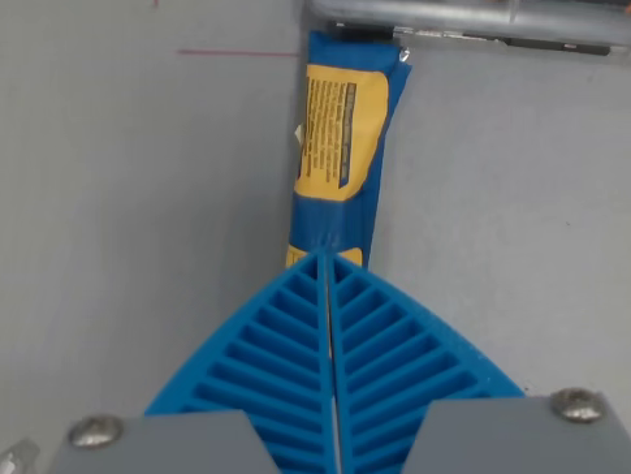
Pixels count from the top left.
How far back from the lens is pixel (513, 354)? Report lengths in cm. 35.9 cm
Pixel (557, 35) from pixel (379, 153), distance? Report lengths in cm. 7.5 cm
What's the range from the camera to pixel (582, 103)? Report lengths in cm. 31.1 cm
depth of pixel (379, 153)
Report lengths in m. 0.299 m
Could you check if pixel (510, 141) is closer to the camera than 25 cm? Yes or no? no
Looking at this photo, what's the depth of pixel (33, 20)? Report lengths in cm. 29.8 cm
